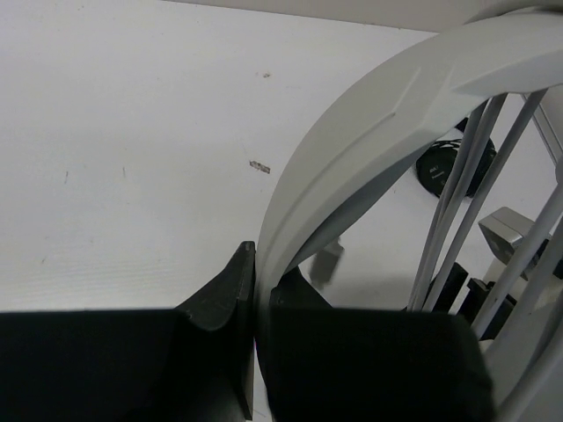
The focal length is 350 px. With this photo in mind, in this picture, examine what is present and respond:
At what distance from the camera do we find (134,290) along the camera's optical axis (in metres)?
0.38

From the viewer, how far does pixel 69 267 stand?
373 millimetres

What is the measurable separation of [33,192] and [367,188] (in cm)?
43.1

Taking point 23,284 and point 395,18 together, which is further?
point 395,18

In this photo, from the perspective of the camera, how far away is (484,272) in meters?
0.50

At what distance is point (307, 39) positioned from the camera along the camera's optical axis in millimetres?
597

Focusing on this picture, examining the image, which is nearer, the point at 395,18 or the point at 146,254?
the point at 146,254

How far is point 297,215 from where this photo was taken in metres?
0.09

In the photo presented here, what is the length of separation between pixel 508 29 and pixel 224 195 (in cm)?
39.0

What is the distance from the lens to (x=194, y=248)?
0.41m

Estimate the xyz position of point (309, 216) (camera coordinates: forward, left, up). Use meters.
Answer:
(0.088, -0.007, -0.001)

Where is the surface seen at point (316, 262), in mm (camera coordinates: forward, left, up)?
(443, -44, -62)

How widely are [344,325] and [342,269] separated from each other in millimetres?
424

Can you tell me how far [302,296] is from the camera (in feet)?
0.29

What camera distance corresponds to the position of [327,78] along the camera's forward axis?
1.876 ft

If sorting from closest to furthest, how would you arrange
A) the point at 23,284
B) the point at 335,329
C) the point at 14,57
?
the point at 335,329 < the point at 23,284 < the point at 14,57

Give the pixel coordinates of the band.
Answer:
[352,149]

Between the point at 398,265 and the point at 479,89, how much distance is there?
0.42 m
